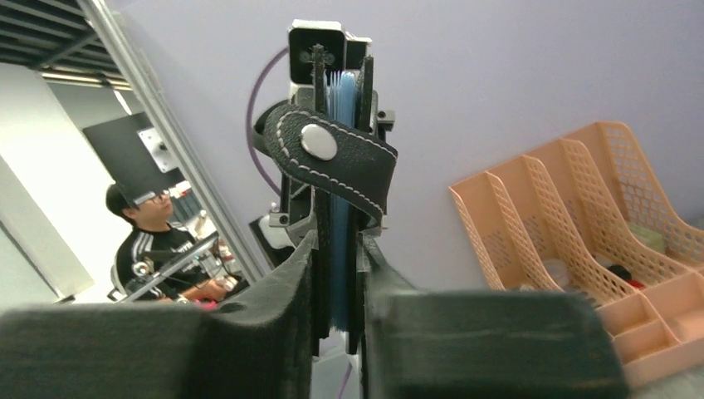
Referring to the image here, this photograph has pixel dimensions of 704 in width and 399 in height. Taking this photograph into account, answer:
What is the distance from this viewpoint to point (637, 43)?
2.244ft

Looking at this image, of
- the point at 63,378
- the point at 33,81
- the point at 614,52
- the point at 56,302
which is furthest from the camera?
the point at 33,81

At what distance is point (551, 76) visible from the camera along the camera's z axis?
707mm

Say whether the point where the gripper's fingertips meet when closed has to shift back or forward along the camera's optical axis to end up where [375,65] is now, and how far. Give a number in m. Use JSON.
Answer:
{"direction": "forward", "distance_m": 0.561}

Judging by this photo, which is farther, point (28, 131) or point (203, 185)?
point (28, 131)

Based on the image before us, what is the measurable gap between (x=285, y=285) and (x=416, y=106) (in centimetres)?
69.0

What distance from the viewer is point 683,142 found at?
0.727 metres

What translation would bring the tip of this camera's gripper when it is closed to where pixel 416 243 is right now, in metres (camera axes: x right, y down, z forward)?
(0.135, 0.085, 0.660)

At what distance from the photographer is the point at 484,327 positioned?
0.104ft

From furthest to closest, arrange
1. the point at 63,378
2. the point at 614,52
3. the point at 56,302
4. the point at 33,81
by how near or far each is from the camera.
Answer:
1. the point at 33,81
2. the point at 56,302
3. the point at 614,52
4. the point at 63,378

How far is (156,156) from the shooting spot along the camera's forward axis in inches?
36.20

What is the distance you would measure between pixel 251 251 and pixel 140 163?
0.377 meters

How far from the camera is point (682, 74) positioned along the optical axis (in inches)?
27.34

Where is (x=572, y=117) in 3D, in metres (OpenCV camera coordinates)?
(0.434, -0.162, 0.725)

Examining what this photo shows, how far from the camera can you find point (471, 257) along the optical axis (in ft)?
2.657

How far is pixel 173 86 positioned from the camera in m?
0.746

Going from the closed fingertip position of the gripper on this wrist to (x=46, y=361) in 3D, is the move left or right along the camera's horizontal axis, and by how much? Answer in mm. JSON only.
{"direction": "left", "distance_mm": 21}

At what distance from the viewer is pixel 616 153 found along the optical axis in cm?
70.2

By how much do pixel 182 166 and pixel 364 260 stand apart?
0.741 m

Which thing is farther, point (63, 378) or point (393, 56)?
point (393, 56)

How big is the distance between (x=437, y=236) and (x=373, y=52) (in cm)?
41.1

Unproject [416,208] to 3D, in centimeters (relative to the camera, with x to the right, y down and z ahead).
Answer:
(12.6, 2.3, 78.8)

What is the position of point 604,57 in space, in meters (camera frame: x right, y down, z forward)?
(0.479, -0.272, 0.693)

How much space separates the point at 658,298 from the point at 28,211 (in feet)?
12.034

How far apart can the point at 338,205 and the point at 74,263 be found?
11.487 feet

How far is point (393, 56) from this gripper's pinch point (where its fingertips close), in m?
0.642

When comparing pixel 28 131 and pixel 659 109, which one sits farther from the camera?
pixel 28 131
